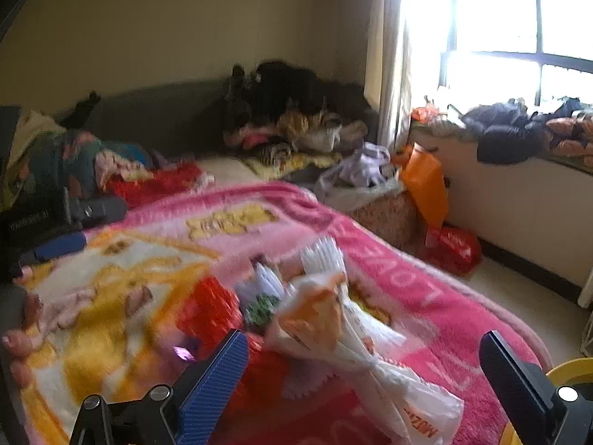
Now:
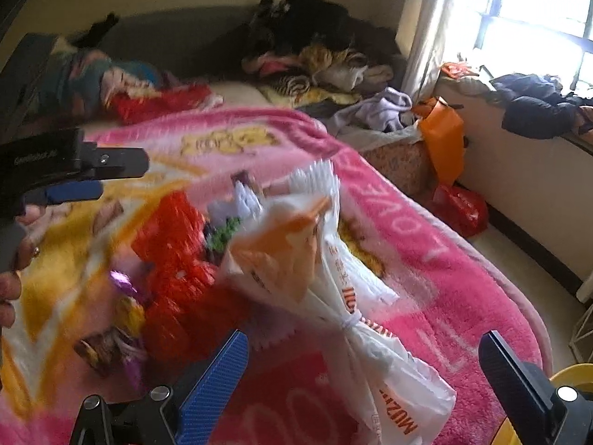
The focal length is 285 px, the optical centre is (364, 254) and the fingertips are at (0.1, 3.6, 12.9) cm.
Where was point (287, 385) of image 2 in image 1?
[330, 419]
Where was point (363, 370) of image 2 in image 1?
[387, 394]
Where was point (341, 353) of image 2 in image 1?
[369, 385]
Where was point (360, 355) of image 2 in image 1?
[384, 383]
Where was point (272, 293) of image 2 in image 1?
[310, 348]
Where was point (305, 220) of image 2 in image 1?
[326, 292]
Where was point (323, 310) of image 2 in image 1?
[351, 355]
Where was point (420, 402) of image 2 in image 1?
[436, 412]
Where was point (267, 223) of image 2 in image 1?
[299, 299]
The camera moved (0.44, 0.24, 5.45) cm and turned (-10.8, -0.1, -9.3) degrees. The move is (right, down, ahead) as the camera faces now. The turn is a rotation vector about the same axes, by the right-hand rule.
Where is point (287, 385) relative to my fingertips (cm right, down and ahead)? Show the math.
In image 1: (330, 419)
Lens distortion: too large to triangulate
Estimated depth ≈ 16.6 cm
Right of the camera ≈ -5.0 cm
Down from the camera ≈ 8.4 cm
From the fingertips = (right, down, depth) − fingertips = (-5.0, 8.4, 16.6) − (0.1, 3.6, 12.9) = (-5.1, 4.8, 3.7) cm
If I closed now, would that point be between the fingertips? no
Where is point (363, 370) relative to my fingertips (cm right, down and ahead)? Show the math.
In image 1: (387, 394)
Lens distortion: too large to triangulate
Estimated depth ≈ 14.4 cm
Right of the camera ≈ -0.1 cm
Down from the camera ≈ 6.2 cm
From the fingertips = (right, down, depth) − fingertips = (-0.1, 6.2, 14.4) − (0.1, 3.6, 12.9) = (-0.2, 2.6, 1.5) cm
If I closed now, would that point be between the fingertips? no
